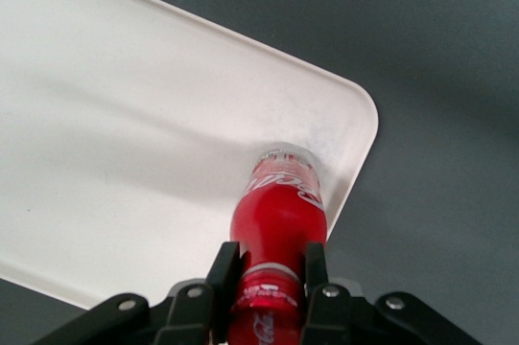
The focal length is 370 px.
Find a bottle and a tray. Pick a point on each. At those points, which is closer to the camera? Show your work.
Bottle: pixel (278, 217), depth: about 17.0 cm
Tray: pixel (130, 112), depth: about 29.9 cm
Depths: 17.0 < 29.9
Closer to the camera: bottle
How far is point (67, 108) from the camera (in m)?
0.299
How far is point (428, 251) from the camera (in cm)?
31.9
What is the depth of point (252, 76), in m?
0.295
